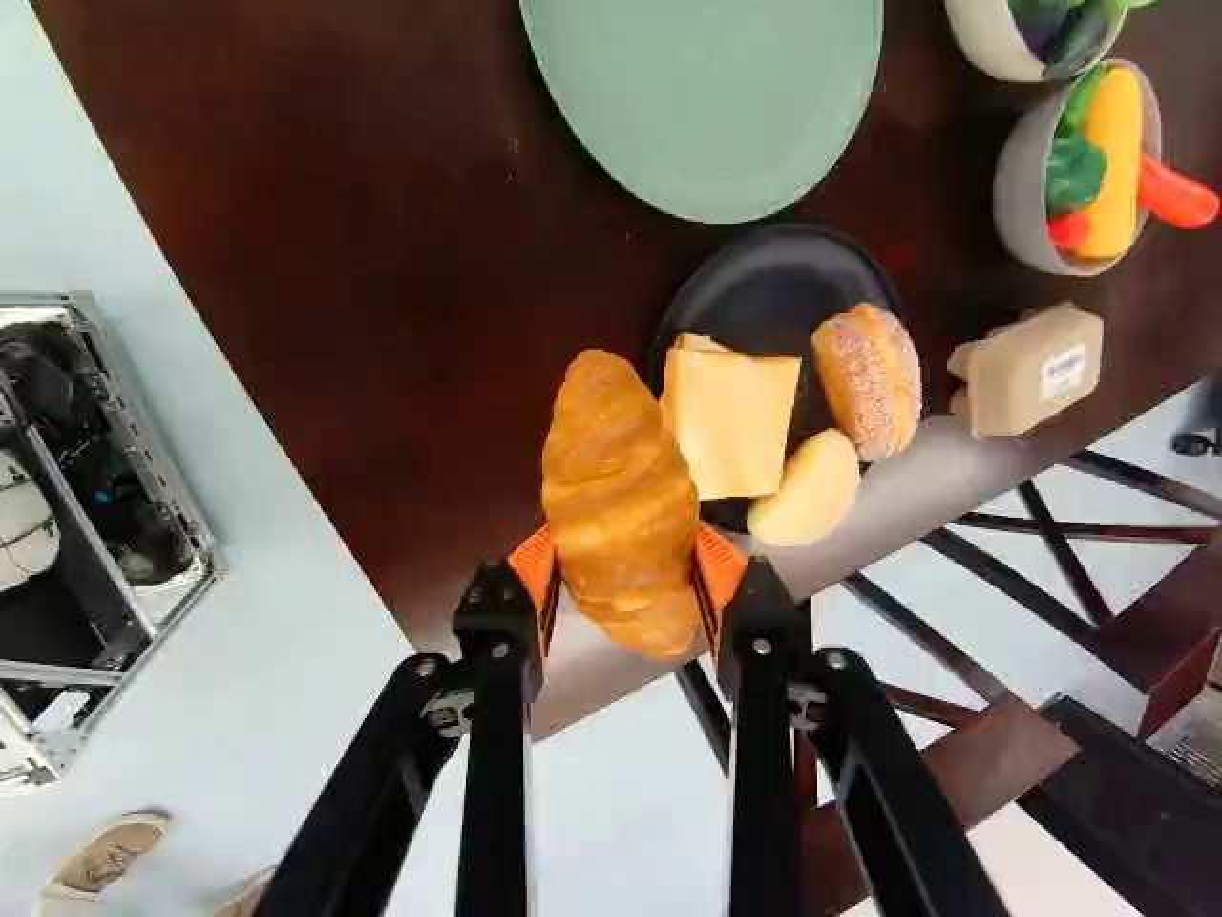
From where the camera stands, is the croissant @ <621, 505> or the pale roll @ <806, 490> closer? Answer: The croissant is closer.
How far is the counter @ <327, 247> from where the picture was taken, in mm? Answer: I'd estimate 261 millimetres.
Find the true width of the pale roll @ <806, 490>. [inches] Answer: Maybe 2.4 inches.
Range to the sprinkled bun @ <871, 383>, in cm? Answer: 35.3 centimetres or so.
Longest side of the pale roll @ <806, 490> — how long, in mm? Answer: Somewhere around 108 millimetres.
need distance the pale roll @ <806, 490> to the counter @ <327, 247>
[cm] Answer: About 36.7 centimetres, straight-line.
